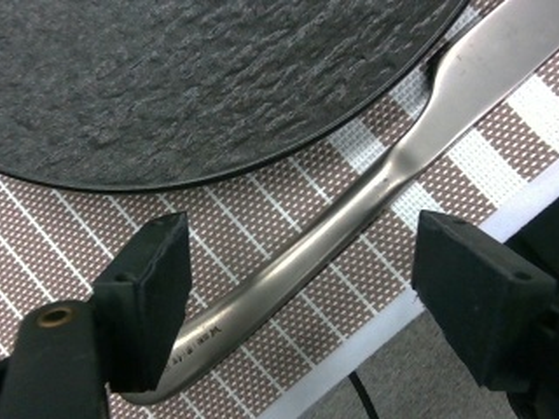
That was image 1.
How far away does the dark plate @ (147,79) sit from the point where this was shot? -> 4.2 in
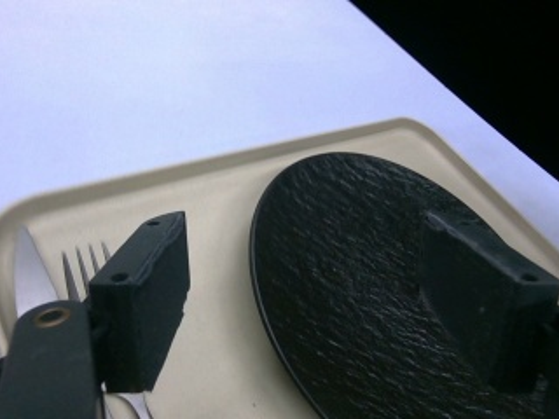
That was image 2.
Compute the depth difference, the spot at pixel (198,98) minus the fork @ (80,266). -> 4.8 in
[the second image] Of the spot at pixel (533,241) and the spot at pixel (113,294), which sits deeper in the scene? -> the spot at pixel (533,241)
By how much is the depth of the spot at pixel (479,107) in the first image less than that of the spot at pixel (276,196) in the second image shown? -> 4.8 in
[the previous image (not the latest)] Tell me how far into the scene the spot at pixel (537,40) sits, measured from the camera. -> 4.4 in
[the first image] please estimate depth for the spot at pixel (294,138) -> 3.8 in
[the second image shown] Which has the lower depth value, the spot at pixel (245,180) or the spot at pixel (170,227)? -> the spot at pixel (170,227)
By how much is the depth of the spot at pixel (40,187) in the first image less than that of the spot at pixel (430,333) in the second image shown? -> 4.2 in
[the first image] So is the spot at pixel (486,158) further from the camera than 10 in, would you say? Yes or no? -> no
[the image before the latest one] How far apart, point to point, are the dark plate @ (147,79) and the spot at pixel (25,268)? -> 3.0 in
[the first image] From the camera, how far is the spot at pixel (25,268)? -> 5.0 in
